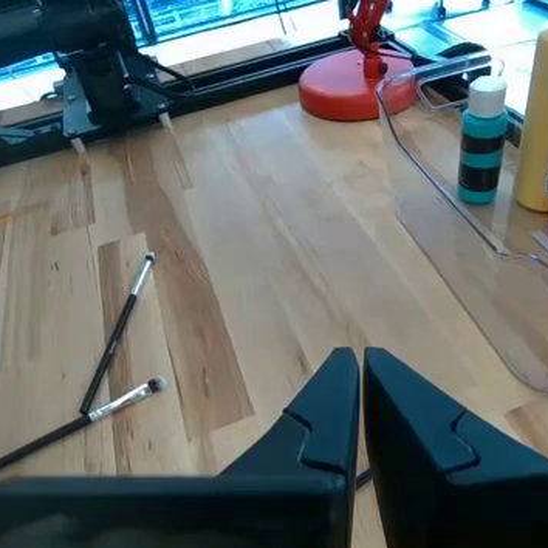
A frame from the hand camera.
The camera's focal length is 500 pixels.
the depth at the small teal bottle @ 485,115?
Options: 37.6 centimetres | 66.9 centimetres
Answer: 37.6 centimetres
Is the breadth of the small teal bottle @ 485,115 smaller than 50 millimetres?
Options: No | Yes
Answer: Yes
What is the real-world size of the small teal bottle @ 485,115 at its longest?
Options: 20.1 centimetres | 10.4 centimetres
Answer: 10.4 centimetres
